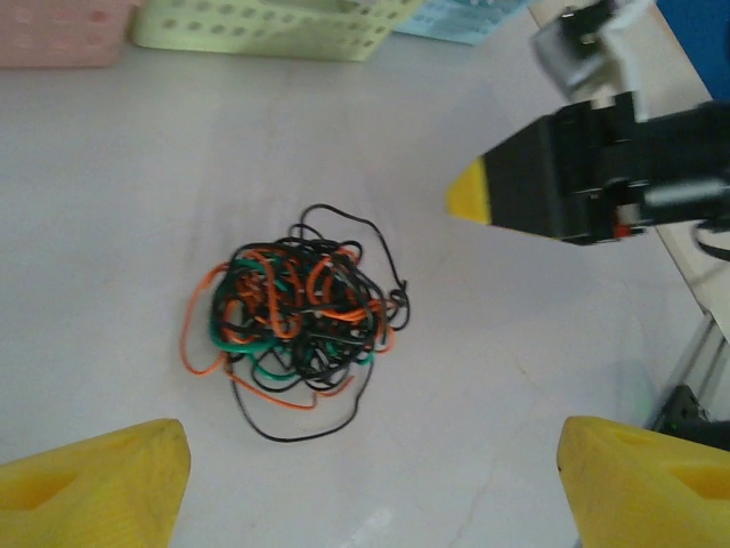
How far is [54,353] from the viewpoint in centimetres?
18.5

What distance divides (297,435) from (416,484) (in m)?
0.082

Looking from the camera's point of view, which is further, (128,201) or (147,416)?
(128,201)

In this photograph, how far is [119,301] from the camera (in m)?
0.207

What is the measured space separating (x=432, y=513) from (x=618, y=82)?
0.261m

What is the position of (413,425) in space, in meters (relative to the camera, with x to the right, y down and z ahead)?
(0.029, 0.093, 0.275)

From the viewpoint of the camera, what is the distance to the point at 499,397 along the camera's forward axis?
1.071 feet

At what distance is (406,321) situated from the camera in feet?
0.989

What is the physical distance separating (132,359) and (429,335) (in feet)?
0.606

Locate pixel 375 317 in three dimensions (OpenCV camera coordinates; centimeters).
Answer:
(0.5, 2.0, 20.0)

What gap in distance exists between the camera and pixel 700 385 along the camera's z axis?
53.3 centimetres

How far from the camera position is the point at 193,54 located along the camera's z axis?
28.3 centimetres

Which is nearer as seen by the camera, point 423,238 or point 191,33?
point 191,33

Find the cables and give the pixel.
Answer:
[299,315]

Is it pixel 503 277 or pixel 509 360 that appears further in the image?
pixel 503 277

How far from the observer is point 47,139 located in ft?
0.703

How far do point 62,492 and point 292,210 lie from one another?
0.229 metres

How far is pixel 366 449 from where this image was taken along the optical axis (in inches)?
9.87
